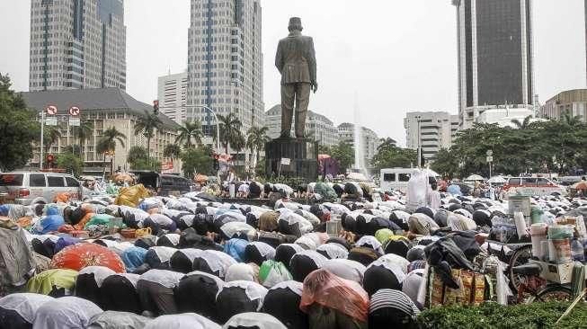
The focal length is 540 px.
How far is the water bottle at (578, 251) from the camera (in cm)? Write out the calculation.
Opposite edges: (579, 238), (579, 261)
True size ≈ 27.2 cm
Size in pixels = 261 − 238 = 23 px
Distance from the camera = focal length × true size / size in pixels = 540 × 27.2 / 23 = 638.6 cm
